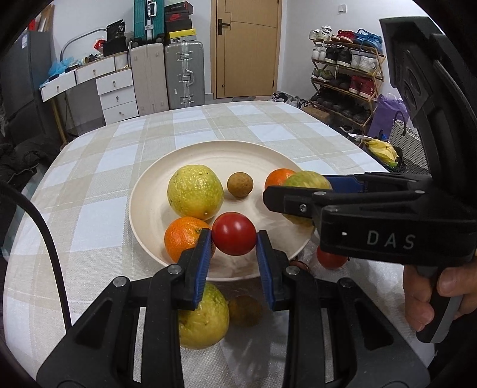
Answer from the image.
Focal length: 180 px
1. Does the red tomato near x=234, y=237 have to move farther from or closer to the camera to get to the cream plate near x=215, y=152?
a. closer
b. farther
b
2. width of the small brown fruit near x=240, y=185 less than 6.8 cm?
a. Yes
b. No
a
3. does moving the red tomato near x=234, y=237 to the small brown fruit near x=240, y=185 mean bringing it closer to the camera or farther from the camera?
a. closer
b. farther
b
